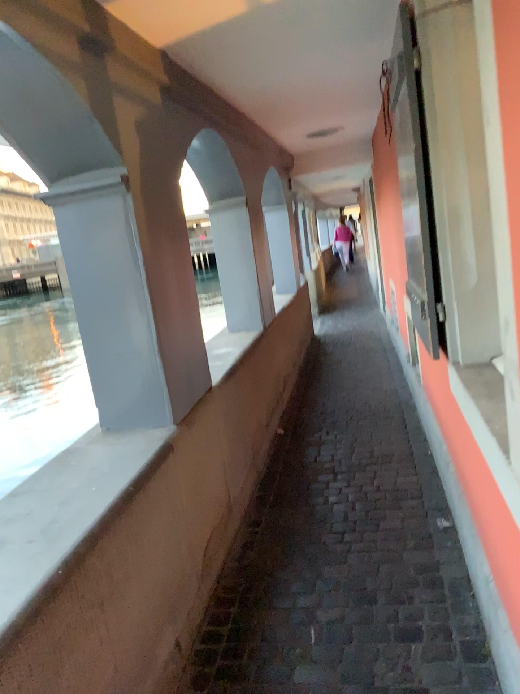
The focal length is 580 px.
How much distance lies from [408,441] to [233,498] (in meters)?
1.32

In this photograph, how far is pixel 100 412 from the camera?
7.62 feet

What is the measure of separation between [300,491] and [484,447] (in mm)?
1673

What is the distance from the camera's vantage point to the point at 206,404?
2639 millimetres

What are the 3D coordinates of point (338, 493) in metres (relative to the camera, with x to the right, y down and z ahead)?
(0.42, 0.82, 3.06)

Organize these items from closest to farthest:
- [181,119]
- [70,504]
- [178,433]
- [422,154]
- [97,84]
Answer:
[70,504]
[97,84]
[422,154]
[178,433]
[181,119]

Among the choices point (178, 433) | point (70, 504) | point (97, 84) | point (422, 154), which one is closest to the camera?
point (70, 504)

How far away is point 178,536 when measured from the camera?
2031 millimetres

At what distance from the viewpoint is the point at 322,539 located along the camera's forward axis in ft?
8.57

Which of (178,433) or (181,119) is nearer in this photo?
(178,433)

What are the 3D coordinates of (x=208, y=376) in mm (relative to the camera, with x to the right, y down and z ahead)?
(-248, 185, 2846)

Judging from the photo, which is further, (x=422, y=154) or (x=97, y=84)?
(x=422, y=154)

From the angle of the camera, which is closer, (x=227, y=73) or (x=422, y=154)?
(x=422, y=154)

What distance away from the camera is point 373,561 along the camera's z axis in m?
2.38

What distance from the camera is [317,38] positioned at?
2.50 metres

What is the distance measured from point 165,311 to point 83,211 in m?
0.48

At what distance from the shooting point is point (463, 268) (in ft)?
6.59

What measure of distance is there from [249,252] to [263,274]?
0.21 metres

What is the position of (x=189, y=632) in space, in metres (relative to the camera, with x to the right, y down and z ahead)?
(-0.25, 1.04, 2.06)

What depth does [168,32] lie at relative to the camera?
214cm

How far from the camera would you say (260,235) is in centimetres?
448

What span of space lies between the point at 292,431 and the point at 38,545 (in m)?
2.79

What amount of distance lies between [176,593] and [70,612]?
700mm
